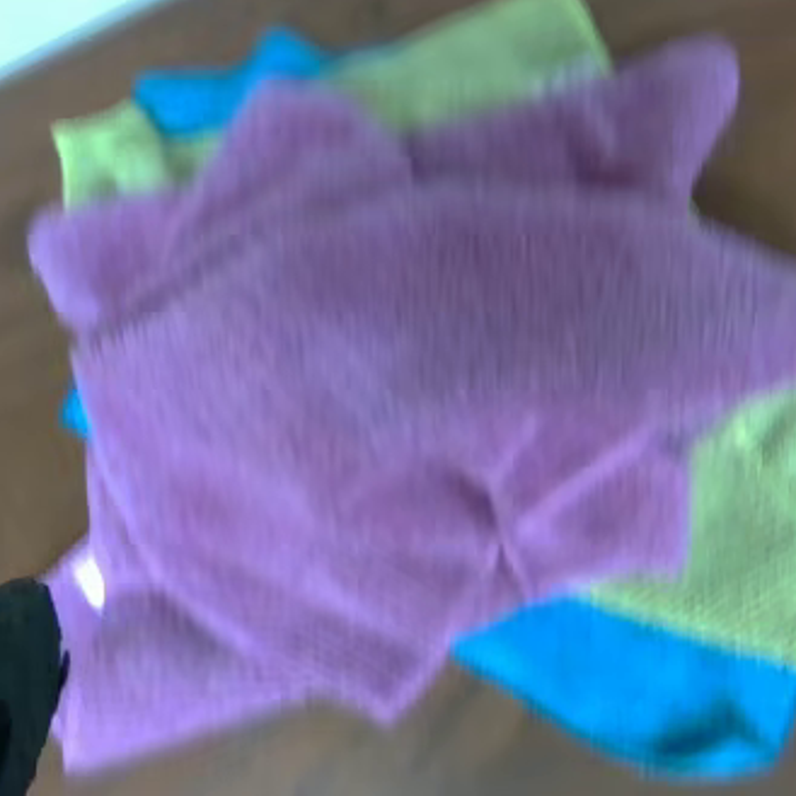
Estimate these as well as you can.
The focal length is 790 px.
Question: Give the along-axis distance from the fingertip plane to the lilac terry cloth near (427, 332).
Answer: ~14 centimeters

